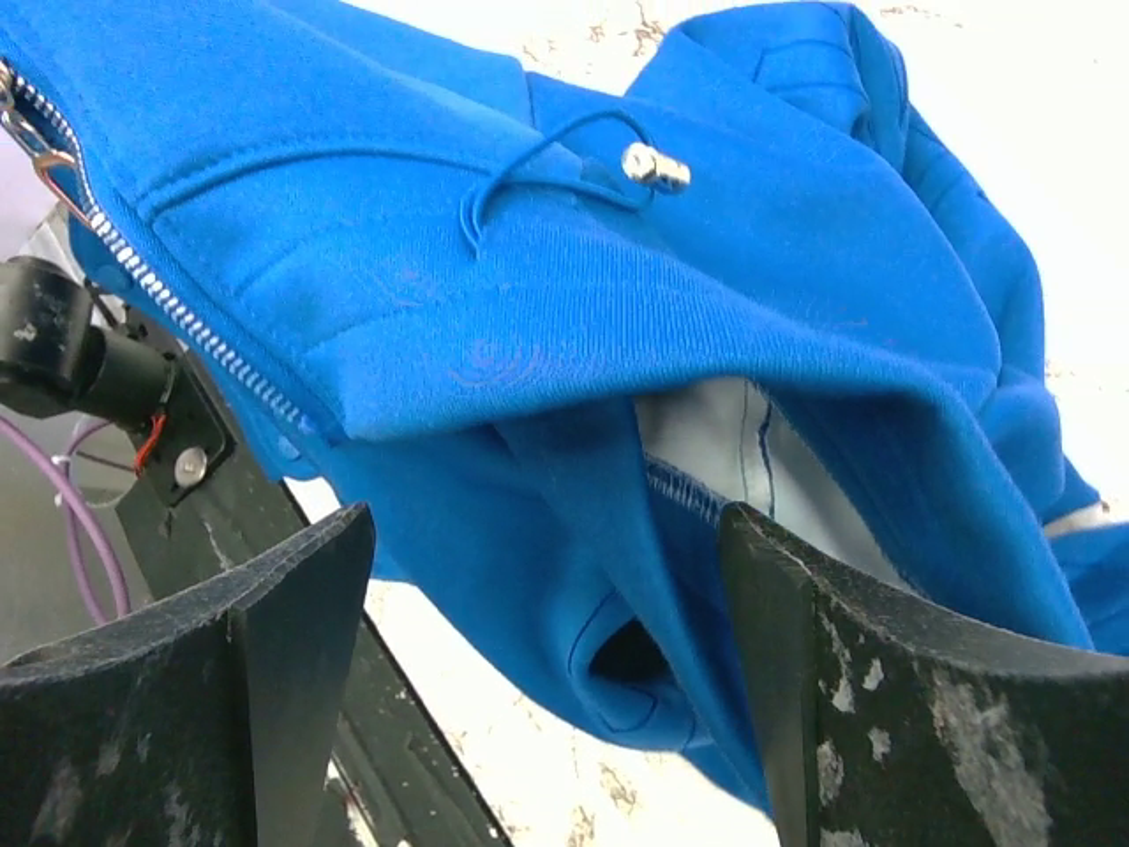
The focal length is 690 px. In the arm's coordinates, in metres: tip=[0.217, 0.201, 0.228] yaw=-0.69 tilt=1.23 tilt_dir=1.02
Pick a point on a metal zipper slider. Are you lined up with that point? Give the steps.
Metal zipper slider: pixel (44, 157)
Going straight down, the gripper lands at: (721, 599)
Offset right in the image ≈ -0.102 m
Offset up in the image ≈ 0.084 m
Image right, in the arm's axes = (cos(yaw), sin(yaw)) = (cos(-0.69), sin(-0.69)) = (0.771, -0.637)
Image up, in the arm's axes = (-sin(yaw), cos(yaw)) = (0.637, 0.771)
Move = offset right × image right + offset up × image up = -0.102 × (0.771, -0.637) + 0.084 × (0.637, 0.771) = (-0.025, 0.130) m
Target = tip + move = (0.217, 0.201) + (-0.025, 0.130) = (0.192, 0.331) m
Distance to move = √((-0.025)² + 0.130²) = 0.132 m
Lined up (within 0.02 m)? 0.132 ≥ 0.02, so no
